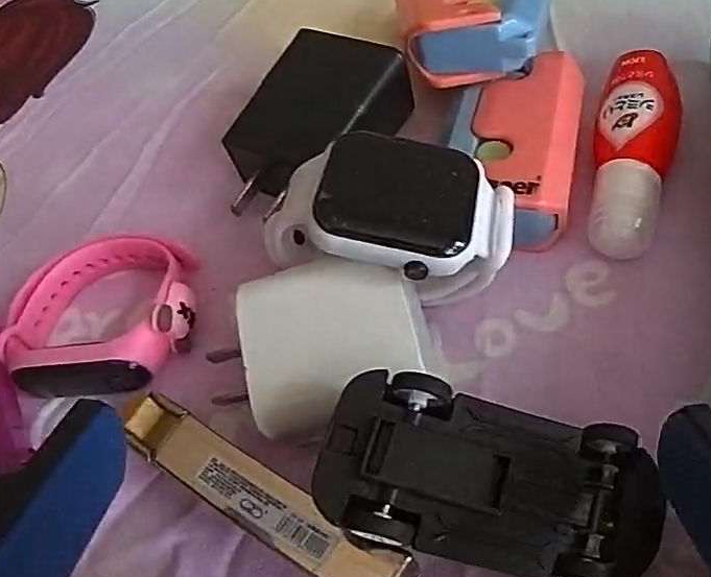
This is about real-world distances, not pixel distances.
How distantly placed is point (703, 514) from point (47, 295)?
7.32 inches

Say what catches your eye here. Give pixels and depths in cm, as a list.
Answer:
- white plug adapter [329, 349]: 14.6 cm
- upturned black toy car [491, 479]: 12.1 cm
- gold rectangular bar [271, 500]: 13.5 cm

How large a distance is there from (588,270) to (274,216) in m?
0.086

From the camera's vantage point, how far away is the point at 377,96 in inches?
7.37

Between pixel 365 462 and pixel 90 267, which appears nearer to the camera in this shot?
pixel 365 462

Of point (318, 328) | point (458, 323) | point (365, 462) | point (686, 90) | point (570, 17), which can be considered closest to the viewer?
point (365, 462)

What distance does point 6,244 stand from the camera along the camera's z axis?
21.9cm

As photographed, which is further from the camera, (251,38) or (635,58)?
(251,38)

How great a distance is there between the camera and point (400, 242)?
139mm

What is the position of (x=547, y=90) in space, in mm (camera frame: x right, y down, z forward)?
(59, -60, 184)

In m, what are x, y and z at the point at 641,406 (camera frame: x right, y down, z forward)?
(0.069, 0.030, 0.145)

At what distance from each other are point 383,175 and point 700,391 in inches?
3.75

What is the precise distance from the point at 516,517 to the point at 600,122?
120 millimetres

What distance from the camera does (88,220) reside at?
216 millimetres

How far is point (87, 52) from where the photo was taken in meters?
0.274

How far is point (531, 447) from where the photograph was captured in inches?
4.97

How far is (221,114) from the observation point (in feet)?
0.755

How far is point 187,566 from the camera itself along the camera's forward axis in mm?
147
